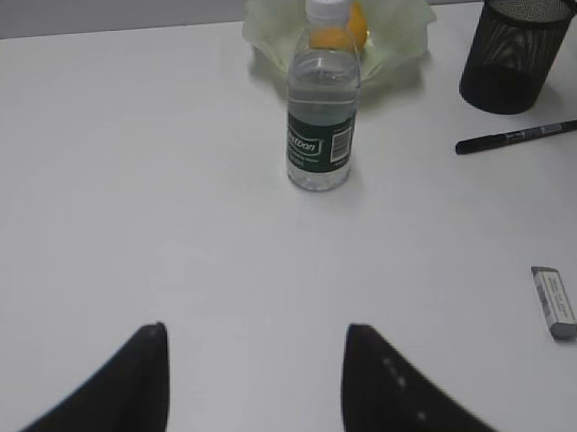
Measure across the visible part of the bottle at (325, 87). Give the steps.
Real span ≈ 5.4 cm
Opposite edges: (288, 86), (358, 88)
Span in the image = √((358 - 288)² + (88 - 86)²) = 70 px
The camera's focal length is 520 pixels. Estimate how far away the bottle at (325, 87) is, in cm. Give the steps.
Depth = focal length × real span / span in the image = 520 × 5.4 / 70 = 40.1 cm
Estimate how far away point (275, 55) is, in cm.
55.4
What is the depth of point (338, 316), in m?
0.389
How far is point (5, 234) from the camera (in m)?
0.456
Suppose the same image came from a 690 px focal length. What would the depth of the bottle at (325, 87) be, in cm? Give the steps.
Depth = focal length × real span / span in the image = 690 × 5.4 / 70 = 53.2 cm
